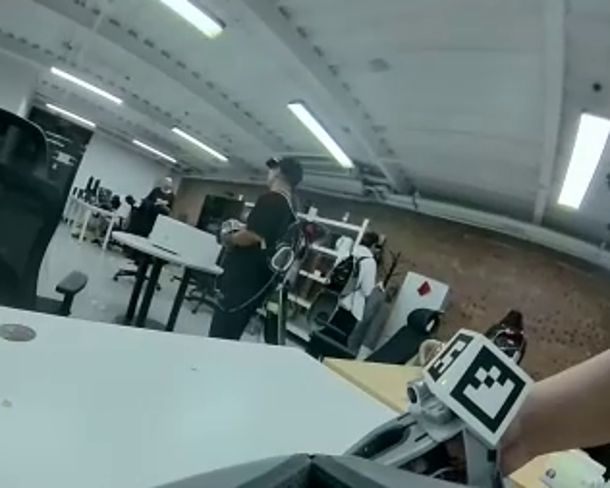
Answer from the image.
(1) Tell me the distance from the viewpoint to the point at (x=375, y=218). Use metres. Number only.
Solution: 4.61
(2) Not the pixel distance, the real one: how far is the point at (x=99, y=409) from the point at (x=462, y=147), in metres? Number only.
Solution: 3.62
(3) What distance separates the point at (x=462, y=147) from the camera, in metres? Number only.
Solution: 3.04
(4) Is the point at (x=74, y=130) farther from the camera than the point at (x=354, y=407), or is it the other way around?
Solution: point at (x=74, y=130)
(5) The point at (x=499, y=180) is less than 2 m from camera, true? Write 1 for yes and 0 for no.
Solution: 0
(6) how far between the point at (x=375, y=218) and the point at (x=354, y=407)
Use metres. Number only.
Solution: 4.25
